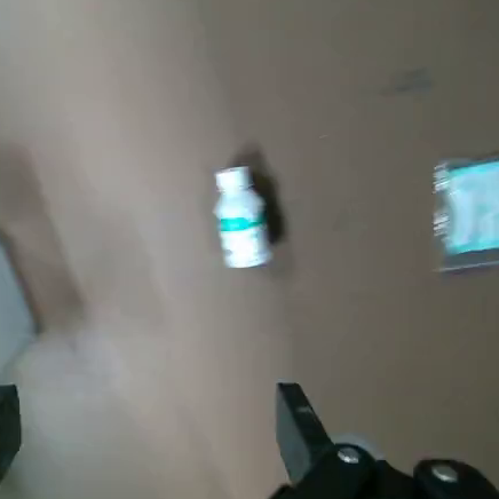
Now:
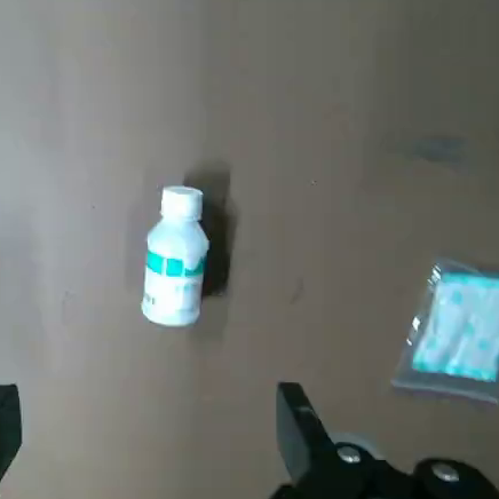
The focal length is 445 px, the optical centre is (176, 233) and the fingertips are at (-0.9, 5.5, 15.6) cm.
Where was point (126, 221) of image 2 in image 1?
[197, 205]
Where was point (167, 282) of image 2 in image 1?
[238, 234]
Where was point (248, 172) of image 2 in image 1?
[276, 143]
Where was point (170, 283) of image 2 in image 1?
[241, 235]
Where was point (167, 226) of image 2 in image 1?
[226, 197]
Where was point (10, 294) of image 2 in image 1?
[131, 283]
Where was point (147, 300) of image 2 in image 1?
[227, 254]
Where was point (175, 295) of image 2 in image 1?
[247, 243]
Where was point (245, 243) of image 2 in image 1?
[290, 194]
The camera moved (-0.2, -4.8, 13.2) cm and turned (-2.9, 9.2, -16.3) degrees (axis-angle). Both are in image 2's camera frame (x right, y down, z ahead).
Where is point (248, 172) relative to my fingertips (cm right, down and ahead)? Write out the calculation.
In image 1: (276, 143)
Lens distortion: small
Corrected for the turn = (276, 143) rotated by (2.9, -9.2, 16.3) degrees = (228, 144)
Disparity in y = 144 - 172 = -28 px
Pixels from centre = 144 - 233 = -89 px
Depth = (focal length * move down - pixels from centre * move ahead) / disparity = (445 * (-4.8) - (-89) * 13.2) / (-28) = (-2136 - (-1174.8)) / (-28) = -961.2 / (-28) = 34.3 cm
Right of the camera = (x - centre x) * depth / focal length = (248 - 176) * 34.3 / 445 = 5.5 cm
Down from the camera = (y - centre y) * depth / focal length = (172 - 233) * 34.3 / 445 = -4.7 cm
From the fingertips = (right, down, depth) - fingertips = (5.5, -4.7, 34.3) - (-0.9, 5.5, 15.6) = (6.4, -10.2, 18.7) cm
Between the fingers? no
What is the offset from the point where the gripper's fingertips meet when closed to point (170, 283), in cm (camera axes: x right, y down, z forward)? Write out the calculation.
In image 1: (241, 235)
Lens distortion: small
Corrected for the turn = (241, 235) rotated by (2.9, -9.2, 16.3) degrees = (170, 221)
Disparity in y = 221 - 283 = -62 px
Pixels from centre = 221 - 233 = -12 px
Depth = (focal length * move down - pixels from centre * move ahead) / disparity = (445 * (-4.8) - (-12) * 13.2) / (-62) = (-2136 - (-158.4)) / (-62) = -1977.6 / (-62) = 31.9 cm
Right of the camera = (x - centre x) * depth / focal length = (170 - 176) * 31.9 / 445 = -0.4 cm
Down from the camera = (y - centre y) * depth / focal length = (283 - 233) * 31.9 / 445 = 3.6 cm
From the fingertips = (right, down, depth) - fingertips = (-0.4, 3.6, 31.9) - (-0.9, 5.5, 15.6) = (0.5, -1.9, 16.3) cm
Between the fingers? no
